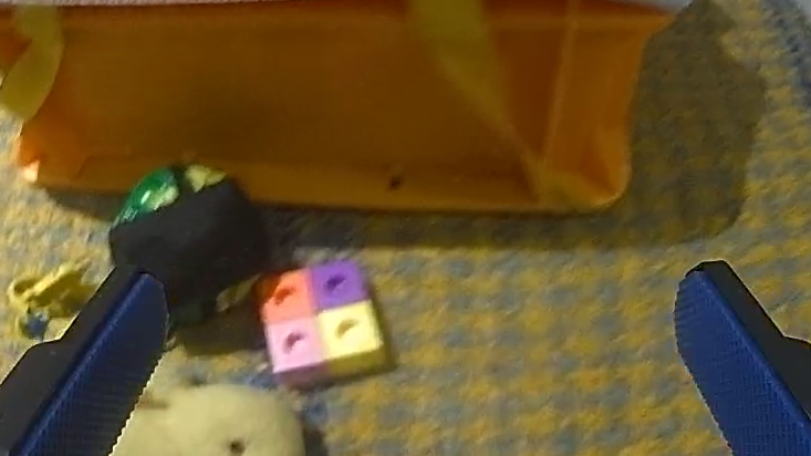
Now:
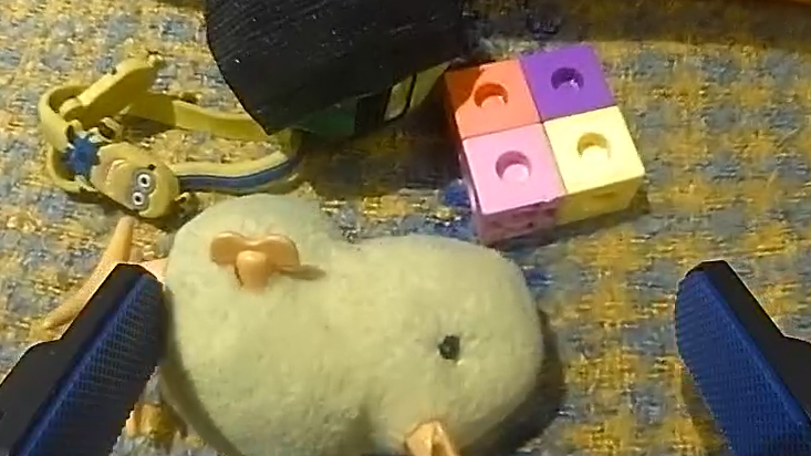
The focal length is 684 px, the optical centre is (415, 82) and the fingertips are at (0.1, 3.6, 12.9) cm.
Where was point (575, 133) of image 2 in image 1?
[338, 320]
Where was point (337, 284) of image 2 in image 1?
[174, 411]
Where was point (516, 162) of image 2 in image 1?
[298, 338]
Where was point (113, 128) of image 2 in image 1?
[56, 308]
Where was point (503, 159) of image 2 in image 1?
[290, 337]
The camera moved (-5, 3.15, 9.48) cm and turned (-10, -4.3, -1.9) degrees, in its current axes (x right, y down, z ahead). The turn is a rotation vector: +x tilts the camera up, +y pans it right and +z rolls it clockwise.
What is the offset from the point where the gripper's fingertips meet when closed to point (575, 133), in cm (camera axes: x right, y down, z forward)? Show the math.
Same point in image 1: (338, 320)
Lens distortion: small
With the camera's turn undone = (338, 320) rotated by (10, 4.3, 1.9) degrees = (386, 190)
Parallax in x = 386 - 575 = -189 px
Pixels from centre = 386 - 415 = -29 px
Depth = (focal length * move right - pixels from centre * move ahead) / parallax = (684 * (-5) - (-29) * 9.48) / (-189) = (-3420 - (-274.92)) / (-189) = -3145.08 / (-189) = 16.6 cm
Right of the camera = (x - centre x) * depth / focal length = (575 - 415) * 16.6 / 684 = 3.9 cm
Down from the camera = (y - centre y) * depth / focal length = (133 - 82) * 16.6 / 684 = 1.2 cm
Offset = (right, down, depth) - fingertips = (3.9, 1.2, 16.6) - (0.1, 3.6, 12.9) = (3.8, -2.4, 3.7) cm
Would closing now pinch that exact spot? no
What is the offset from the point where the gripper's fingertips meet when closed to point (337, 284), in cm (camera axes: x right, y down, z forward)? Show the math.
Same point in image 1: (174, 411)
Lens distortion: too large to triangulate
Depth by eye ≈ 11.1 cm
Right of the camera = (x - centre x) * depth / focal length = (337 - 415) * 11.1 / 684 = -1.3 cm
Down from the camera = (y - centre y) * depth / focal length = (284 - 82) * 11.1 / 684 = 3.3 cm
Offset = (right, down, depth) - fingertips = (-1.3, 3.3, 11.1) - (0.1, 3.6, 12.9) = (-1.4, -0.3, -1.8) cm
Would closing now pinch that exact spot? yes
